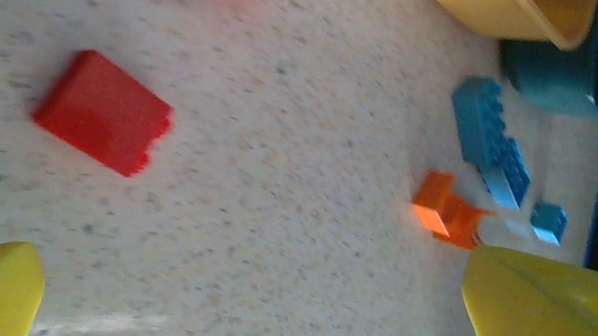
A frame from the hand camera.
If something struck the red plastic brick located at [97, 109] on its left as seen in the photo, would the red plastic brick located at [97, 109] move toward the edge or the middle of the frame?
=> The middle
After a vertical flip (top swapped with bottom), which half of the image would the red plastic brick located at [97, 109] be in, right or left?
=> Left
